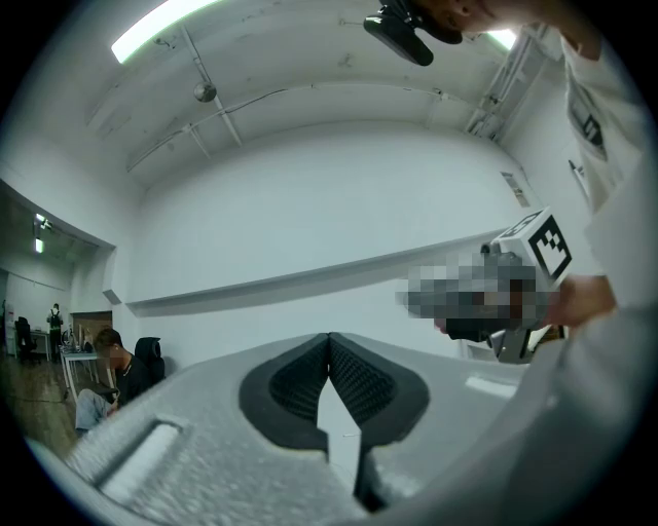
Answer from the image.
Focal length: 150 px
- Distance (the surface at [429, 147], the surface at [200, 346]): 2.95 metres.
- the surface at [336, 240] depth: 1.02 metres.
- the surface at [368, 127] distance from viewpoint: 1.37 metres.
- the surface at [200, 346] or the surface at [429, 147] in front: The surface at [200, 346].
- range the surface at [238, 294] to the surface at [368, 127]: 2.10 metres.
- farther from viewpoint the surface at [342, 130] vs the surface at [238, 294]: The surface at [342, 130].
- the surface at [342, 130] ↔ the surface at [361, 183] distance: 0.80 metres.
